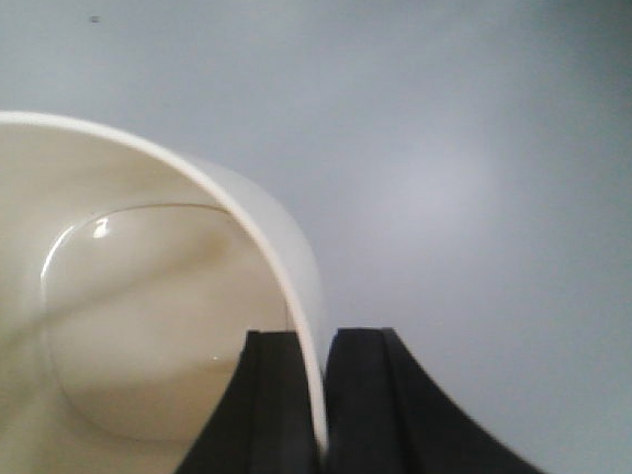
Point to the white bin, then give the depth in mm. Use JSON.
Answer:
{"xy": [133, 338], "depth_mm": 174}

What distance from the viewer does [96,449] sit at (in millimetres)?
167

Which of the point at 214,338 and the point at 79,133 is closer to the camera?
the point at 79,133

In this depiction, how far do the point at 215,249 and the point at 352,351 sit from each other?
0.277 ft

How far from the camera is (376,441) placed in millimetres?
83

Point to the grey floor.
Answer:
[497,139]

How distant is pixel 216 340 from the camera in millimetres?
175

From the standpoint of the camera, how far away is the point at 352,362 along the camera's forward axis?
3.96 inches

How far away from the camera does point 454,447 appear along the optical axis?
0.251ft

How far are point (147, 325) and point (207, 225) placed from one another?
0.037 meters

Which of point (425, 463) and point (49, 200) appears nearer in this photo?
point (425, 463)

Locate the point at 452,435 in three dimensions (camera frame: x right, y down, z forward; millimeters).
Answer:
(20, 28, 79)

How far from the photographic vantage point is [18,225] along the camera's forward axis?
152 mm

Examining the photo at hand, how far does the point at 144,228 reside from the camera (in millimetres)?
172

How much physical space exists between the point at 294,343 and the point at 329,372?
0.011 meters

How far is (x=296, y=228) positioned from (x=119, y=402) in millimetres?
171

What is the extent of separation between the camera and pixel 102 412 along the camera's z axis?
17.2 cm

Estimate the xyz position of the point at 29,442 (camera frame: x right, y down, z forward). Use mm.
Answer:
(-81, 58, 157)

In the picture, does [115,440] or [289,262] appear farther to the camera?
[115,440]
